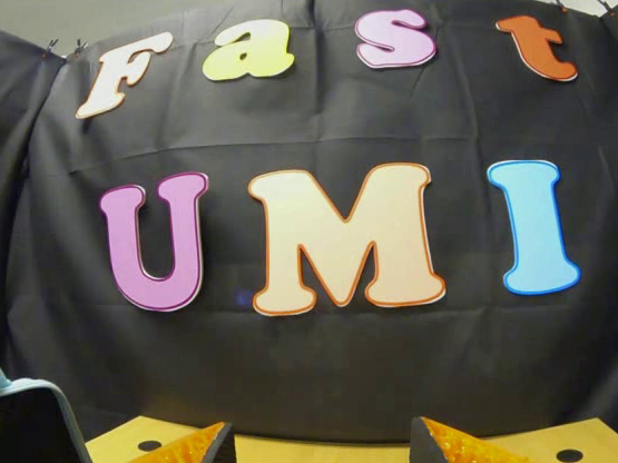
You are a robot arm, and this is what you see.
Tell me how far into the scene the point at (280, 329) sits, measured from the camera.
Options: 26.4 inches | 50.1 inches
26.4 inches
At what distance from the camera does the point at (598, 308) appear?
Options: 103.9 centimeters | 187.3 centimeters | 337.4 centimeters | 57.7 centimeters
57.7 centimeters
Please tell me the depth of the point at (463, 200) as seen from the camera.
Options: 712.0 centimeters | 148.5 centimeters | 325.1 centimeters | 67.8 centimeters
67.8 centimeters
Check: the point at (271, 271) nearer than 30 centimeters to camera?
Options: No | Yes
No
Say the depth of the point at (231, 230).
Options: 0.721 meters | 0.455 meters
0.721 meters
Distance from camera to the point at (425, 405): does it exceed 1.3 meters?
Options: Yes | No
No
